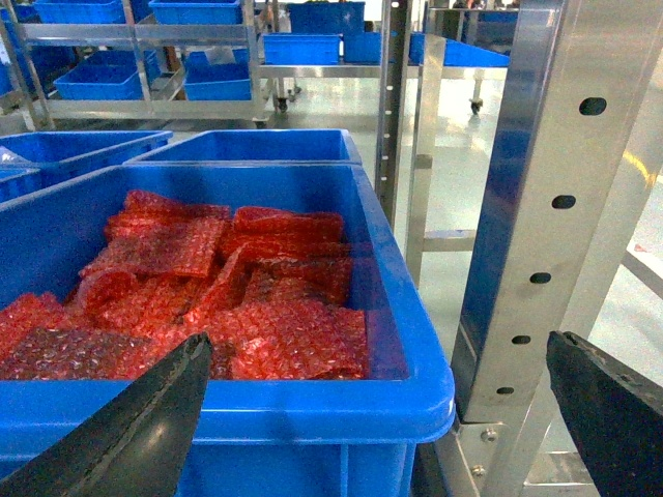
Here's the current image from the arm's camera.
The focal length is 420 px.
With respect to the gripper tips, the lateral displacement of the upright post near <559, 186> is 104 millimeters to the right.
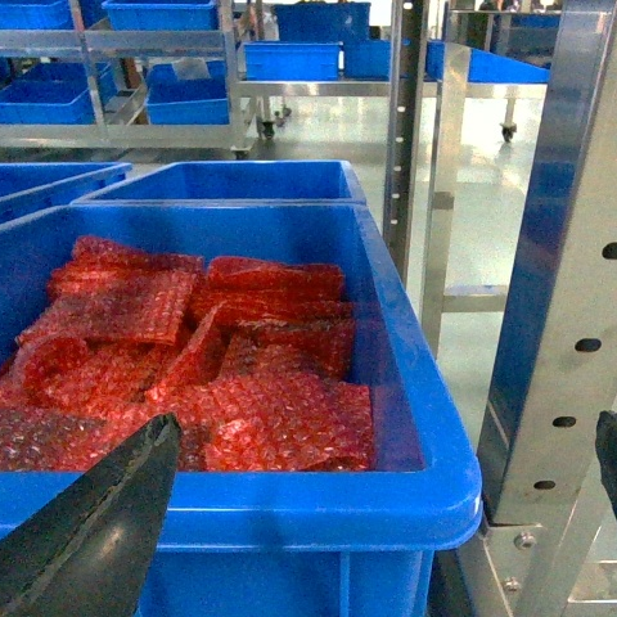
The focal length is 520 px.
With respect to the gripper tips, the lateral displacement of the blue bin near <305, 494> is 19 millimeters to the left.
